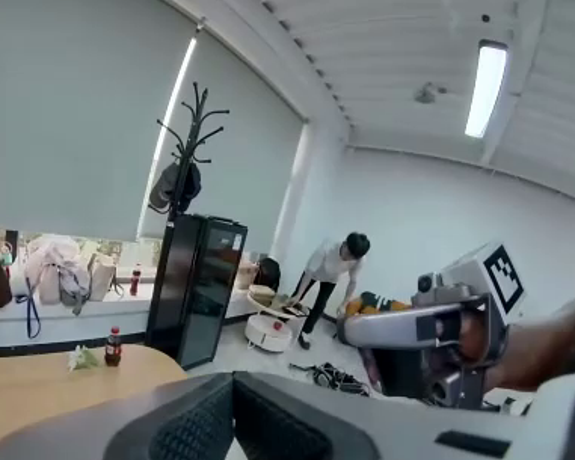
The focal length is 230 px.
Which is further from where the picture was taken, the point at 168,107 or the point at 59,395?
the point at 168,107

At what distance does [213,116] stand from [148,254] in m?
1.255

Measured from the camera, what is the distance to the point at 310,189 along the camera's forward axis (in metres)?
2.909

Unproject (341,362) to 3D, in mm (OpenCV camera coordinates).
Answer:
(596, 1297, 2105)

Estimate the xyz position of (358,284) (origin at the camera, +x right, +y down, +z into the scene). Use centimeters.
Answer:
(102.9, 75.4, 326.0)

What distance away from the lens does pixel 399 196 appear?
127.65 inches

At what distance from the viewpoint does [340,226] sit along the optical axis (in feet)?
11.519

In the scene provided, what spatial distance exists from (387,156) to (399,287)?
1866 mm

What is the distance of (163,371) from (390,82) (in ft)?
9.891

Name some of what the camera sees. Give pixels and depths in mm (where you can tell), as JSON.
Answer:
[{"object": "bottle", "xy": [110, 349], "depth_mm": 566}, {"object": "person", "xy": [329, 275]}]

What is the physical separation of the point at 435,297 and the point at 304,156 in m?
2.822

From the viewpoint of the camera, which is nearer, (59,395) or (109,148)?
(59,395)

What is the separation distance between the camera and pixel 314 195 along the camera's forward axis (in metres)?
3.049

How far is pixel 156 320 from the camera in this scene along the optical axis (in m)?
1.099

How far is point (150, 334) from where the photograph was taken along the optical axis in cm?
107.8

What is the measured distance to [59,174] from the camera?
88.4 cm

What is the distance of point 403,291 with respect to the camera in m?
3.008
